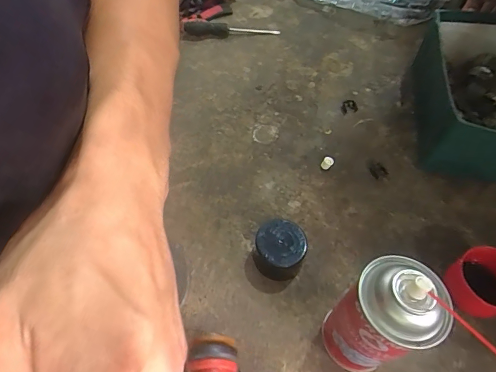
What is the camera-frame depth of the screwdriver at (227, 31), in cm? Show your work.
Edges: (182, 31), (280, 31)
Real span parallel to the image plane ~ 19.0 cm
Apparent span = 280 - 182 = 98 px
Focal length ~ 380 px
Distance from the camera = focal length * real span / apparent span = 380 * 19.0 / 98 = 73.7 cm
